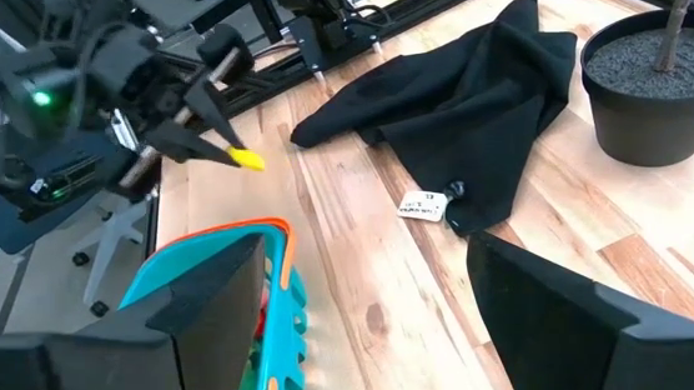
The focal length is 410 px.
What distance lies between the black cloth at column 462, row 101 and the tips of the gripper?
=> 16.3 inches from the fingertips.
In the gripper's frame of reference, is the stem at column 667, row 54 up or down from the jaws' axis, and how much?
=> Move 1.4 inches up.
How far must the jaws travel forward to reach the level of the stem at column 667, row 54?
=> 9.7 inches from the fingertips.
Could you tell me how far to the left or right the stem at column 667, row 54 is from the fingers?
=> Around 10.3 inches right.
